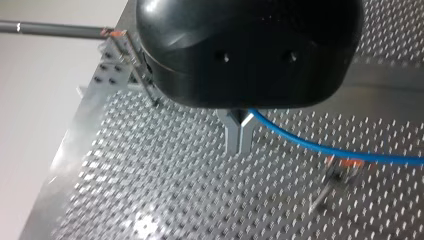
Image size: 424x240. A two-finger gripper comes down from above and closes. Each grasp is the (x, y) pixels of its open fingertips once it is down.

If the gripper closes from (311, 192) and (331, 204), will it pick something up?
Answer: Yes

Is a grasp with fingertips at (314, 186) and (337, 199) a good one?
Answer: Yes

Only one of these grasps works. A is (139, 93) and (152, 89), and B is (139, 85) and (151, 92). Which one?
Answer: A

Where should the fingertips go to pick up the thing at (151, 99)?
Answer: [[137, 92], [152, 84]]

